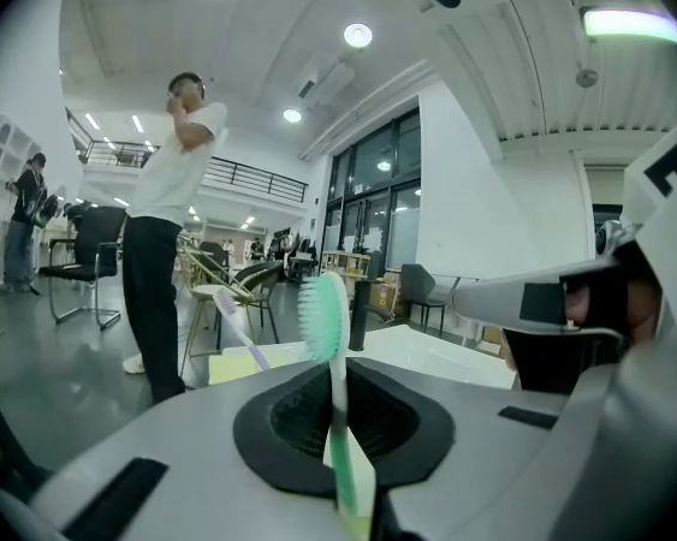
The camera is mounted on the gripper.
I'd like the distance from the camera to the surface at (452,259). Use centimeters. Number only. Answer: 229.0
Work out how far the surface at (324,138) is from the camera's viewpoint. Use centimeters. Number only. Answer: 463.2
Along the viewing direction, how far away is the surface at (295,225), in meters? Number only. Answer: 6.156
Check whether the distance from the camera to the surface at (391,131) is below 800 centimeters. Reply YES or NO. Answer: YES
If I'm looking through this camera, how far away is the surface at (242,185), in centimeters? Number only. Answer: 465.3
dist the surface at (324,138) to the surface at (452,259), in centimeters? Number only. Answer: 485.2
